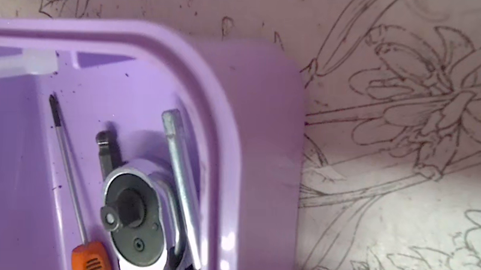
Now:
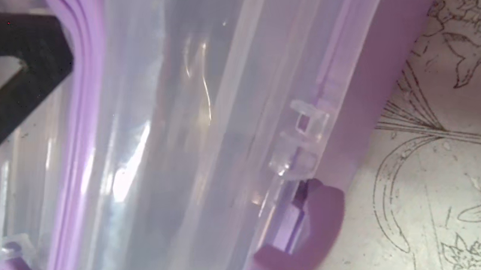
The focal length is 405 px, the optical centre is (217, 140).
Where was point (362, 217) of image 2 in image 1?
out of view
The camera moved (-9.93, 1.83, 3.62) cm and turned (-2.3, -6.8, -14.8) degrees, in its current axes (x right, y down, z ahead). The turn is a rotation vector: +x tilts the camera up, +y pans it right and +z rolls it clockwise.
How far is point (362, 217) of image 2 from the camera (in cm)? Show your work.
In image 1: out of view, so can't triangulate
Depth by eye ≈ 18.6 cm
